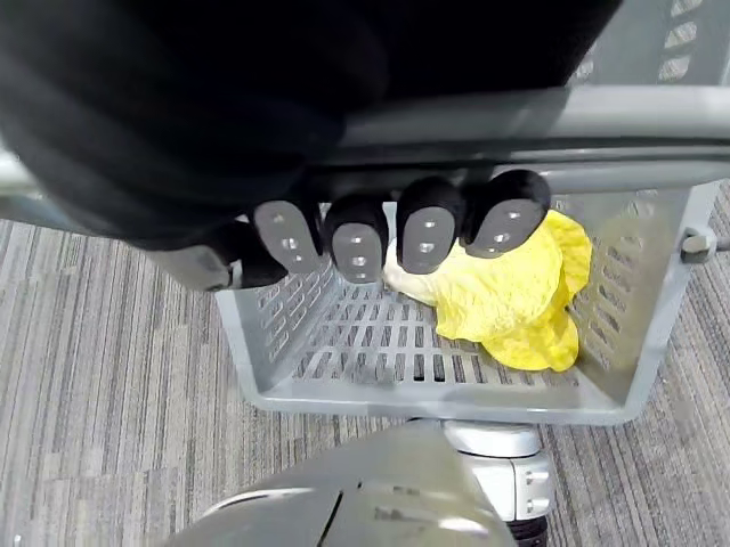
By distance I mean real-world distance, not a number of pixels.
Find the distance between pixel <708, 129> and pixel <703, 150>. Approximately 0.011 meters
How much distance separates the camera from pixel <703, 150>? Approximately 0.071 meters
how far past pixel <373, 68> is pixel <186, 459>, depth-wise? Approximately 0.564 meters
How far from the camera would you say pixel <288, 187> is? Approximately 0.071 meters
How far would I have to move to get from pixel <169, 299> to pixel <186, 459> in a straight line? Approximately 0.318 meters
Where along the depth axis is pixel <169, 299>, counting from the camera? Approximately 0.730 meters
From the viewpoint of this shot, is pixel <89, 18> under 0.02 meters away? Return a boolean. False
